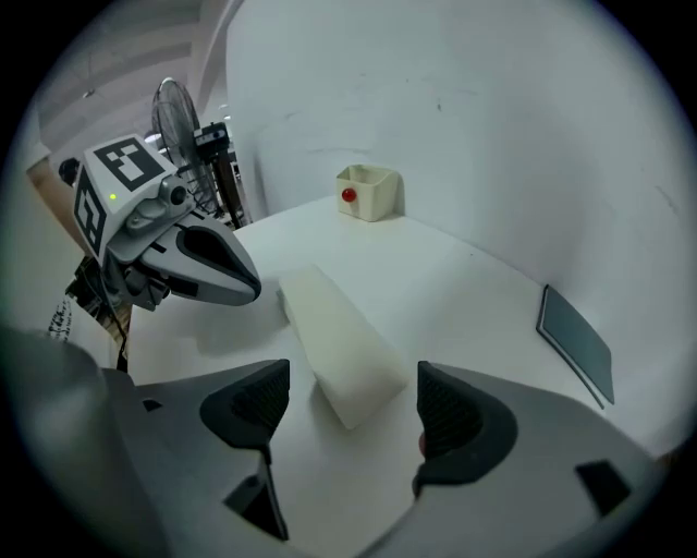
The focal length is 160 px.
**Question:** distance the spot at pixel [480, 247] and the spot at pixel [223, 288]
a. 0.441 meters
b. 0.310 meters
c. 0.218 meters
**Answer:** a.

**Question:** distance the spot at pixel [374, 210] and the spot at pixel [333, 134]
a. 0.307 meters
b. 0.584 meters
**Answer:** a.

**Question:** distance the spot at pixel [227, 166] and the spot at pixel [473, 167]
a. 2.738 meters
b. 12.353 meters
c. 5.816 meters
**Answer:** a.

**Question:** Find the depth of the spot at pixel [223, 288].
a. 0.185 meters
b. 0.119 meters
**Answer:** b.

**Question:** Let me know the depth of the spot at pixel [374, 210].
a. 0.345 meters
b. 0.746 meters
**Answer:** a.

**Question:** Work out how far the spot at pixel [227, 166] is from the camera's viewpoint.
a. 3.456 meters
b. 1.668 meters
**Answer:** b.

